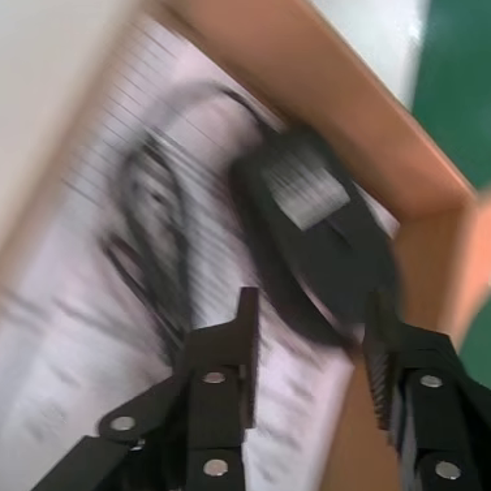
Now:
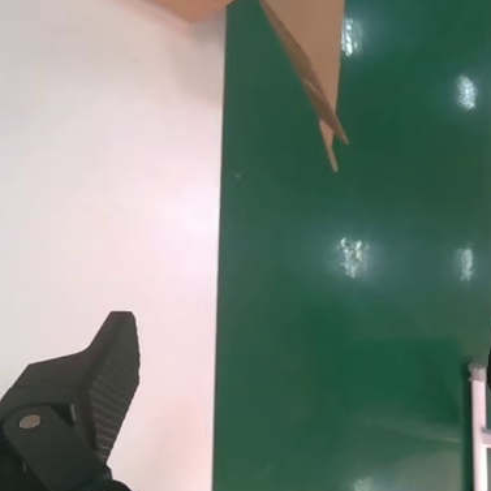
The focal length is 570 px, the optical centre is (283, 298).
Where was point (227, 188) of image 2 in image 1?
out of view
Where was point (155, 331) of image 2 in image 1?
out of view
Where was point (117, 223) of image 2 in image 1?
out of view
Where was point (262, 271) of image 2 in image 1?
out of view
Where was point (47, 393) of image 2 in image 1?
on the gripper
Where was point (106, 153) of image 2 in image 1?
out of view
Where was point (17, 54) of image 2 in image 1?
out of view
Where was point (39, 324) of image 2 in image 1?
out of view
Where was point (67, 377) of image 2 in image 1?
on the gripper
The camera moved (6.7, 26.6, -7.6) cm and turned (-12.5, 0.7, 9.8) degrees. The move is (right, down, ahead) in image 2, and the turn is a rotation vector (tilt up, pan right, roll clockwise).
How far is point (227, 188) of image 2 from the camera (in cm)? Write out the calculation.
Match in image 1: out of view, so can't triangulate
Depth ≈ 34.1 cm
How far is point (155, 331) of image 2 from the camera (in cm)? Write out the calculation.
Match in image 1: out of view, so can't triangulate
Depth ≈ 30.4 cm
